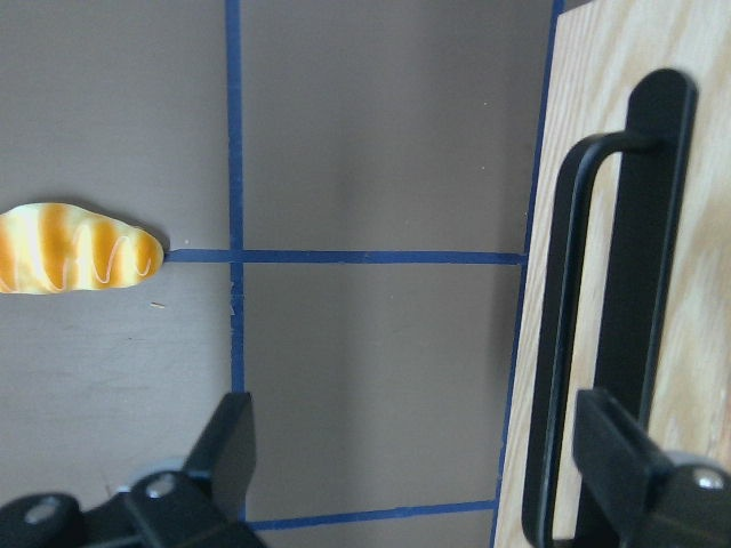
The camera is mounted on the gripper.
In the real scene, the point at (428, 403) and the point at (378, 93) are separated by 259 millimeters, point to point.
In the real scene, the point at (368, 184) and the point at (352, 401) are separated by 180 millimeters, point to point.
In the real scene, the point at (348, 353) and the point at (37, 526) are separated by 351 millimeters, point to point.
